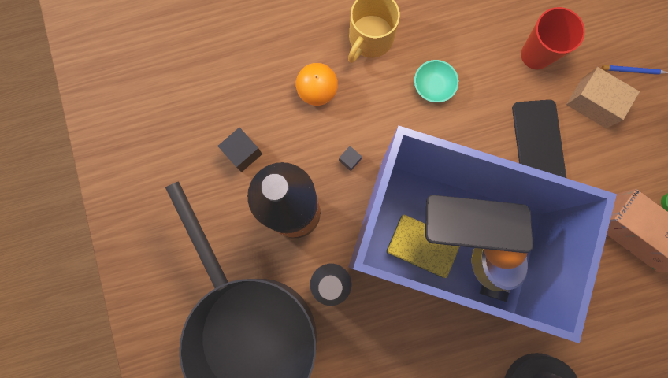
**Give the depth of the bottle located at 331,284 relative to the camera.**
About 643 millimeters.

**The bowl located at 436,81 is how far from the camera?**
It's about 917 millimeters away.

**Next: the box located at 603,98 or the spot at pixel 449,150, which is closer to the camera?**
The spot at pixel 449,150 is the nearer one.

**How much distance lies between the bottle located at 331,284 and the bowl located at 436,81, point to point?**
Roughly 458 millimeters.

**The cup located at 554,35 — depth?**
The cup located at 554,35 sits about 896 millimeters away.

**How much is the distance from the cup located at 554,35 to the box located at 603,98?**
It's about 140 millimeters.

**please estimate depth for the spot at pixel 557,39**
Somewhere near 897 millimeters.

